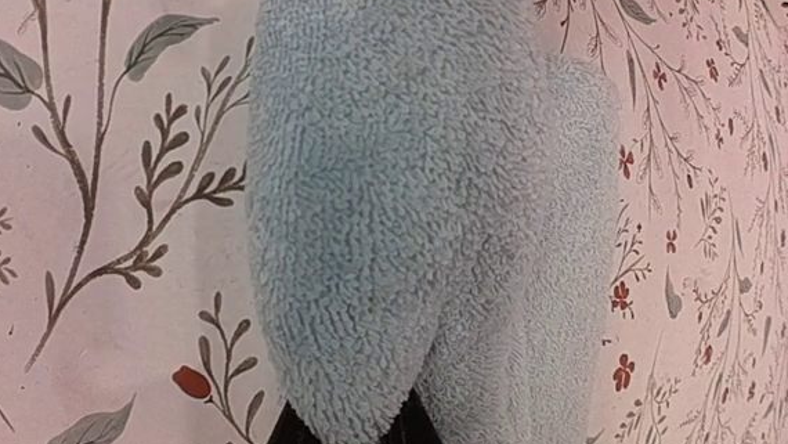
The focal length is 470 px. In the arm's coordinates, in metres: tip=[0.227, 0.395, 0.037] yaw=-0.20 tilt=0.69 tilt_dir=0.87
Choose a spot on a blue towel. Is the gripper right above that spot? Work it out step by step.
Blue towel: at (433, 199)
Spot straight below the gripper: (353, 402)
Offset right in the image ≈ 0.005 m
Offset up in the image ≈ 0.043 m
Image right, in the arm's axes = (cos(yaw), sin(yaw)) = (cos(-0.20), sin(-0.20)) = (0.980, -0.199)
Image up, in the arm's axes = (-sin(yaw), cos(yaw)) = (0.199, 0.980)
Move = offset right * image right + offset up * image up = 0.005 * (0.980, -0.199) + 0.043 * (0.199, 0.980) = (0.013, 0.041) m
Target = tip + move = (0.227, 0.395) + (0.013, 0.041) = (0.240, 0.436) m
Length of the move = sqrt(0.013^2 + 0.041^2) = 0.043 m
Lined up (within 0.02 m)? 0.043 >= 0.02, so no
